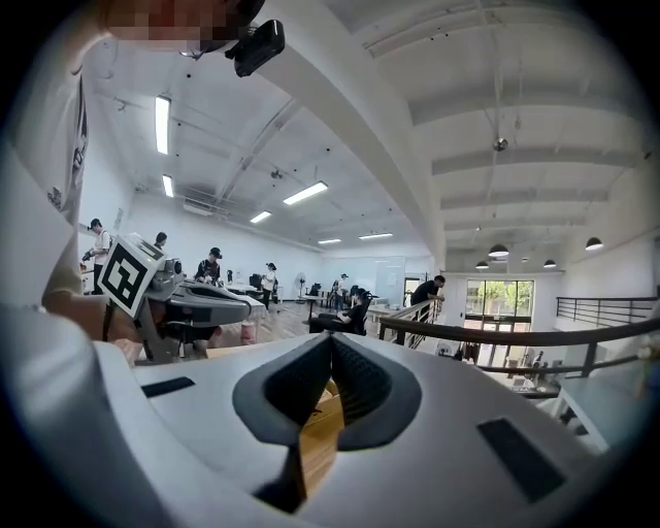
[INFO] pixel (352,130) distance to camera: 80 centimetres.
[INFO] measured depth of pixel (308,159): 297 centimetres.
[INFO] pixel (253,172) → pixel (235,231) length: 282 centimetres.
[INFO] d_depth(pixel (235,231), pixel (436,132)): 350 centimetres.
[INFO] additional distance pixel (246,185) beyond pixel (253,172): 55 centimetres.
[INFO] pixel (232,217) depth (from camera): 502 centimetres.
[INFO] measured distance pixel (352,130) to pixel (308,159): 263 centimetres.
